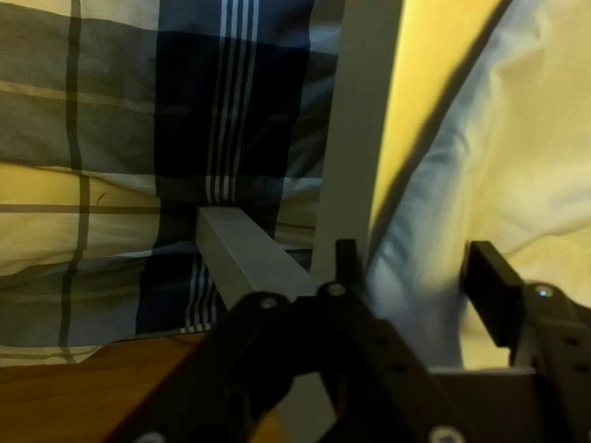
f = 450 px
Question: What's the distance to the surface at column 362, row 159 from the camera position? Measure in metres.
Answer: 0.165 m

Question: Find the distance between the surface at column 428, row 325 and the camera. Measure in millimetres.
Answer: 148 mm

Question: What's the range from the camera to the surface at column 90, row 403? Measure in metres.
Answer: 1.237 m

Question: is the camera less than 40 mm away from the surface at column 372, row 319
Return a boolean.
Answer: false

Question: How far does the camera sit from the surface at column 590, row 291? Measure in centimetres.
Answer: 18.2 cm

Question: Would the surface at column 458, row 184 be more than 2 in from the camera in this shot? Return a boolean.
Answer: true

